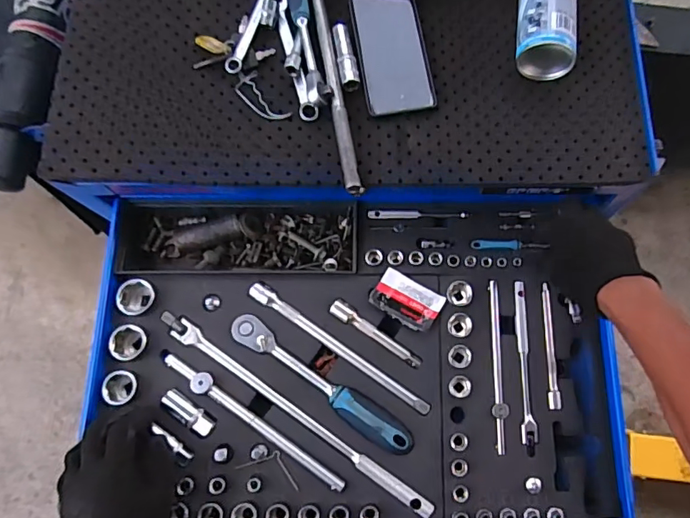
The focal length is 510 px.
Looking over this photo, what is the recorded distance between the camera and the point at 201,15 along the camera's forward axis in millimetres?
652

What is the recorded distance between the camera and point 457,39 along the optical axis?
0.608m

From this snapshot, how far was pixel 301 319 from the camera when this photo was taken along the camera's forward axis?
24.46 inches

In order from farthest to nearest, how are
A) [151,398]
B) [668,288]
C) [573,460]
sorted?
[668,288]
[151,398]
[573,460]

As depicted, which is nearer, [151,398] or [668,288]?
[151,398]

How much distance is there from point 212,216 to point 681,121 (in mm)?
1368

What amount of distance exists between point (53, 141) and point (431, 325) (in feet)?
1.523

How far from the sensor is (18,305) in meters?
1.632

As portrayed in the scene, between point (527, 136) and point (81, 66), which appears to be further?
point (81, 66)

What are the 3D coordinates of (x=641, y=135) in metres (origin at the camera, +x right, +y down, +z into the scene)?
(0.343, -0.143, 0.550)

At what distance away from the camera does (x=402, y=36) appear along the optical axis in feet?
2.000

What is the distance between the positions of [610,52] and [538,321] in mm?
339

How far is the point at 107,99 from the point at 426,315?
437 millimetres

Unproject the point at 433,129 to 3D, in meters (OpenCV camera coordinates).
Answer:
(0.103, -0.148, 0.580)

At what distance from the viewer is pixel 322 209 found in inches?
26.60

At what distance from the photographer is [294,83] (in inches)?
24.00

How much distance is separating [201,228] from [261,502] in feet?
1.068

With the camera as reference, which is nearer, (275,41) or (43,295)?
(275,41)

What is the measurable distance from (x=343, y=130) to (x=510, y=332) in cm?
30.6

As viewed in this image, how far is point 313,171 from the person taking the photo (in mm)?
586

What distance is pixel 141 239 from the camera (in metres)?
0.698

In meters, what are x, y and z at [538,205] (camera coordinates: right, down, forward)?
(0.248, -0.068, 0.627)

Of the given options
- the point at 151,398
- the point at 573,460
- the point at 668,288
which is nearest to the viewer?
the point at 573,460
